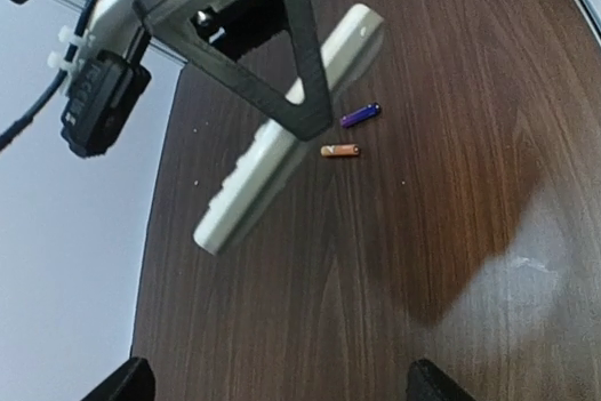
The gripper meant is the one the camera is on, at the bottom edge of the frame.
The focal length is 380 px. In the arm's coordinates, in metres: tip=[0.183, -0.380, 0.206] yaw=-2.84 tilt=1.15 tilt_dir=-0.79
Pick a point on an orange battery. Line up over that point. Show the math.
Orange battery: pixel (339, 152)
Spot straight below the gripper: (491, 364)
Offset right in the image: about -0.104 m
Offset up in the image: about 0.210 m
Image right, in the arm's axes = (cos(yaw), sin(yaw)) = (cos(-2.84), sin(-2.84)) = (-0.955, -0.297)
Image up, in the arm's axes = (-sin(yaw), cos(yaw)) = (0.297, -0.955)
Move = offset right * image right + offset up * image up = -0.104 * (-0.955, -0.297) + 0.210 * (0.297, -0.955) = (0.162, -0.170) m
Target = tip + move = (0.183, -0.380) + (0.162, -0.170) = (0.345, -0.550) m
Length of the move = sqrt(0.162^2 + (-0.170)^2) = 0.235 m
Lined up already (within 0.02 m)? 0.235 >= 0.02, so no
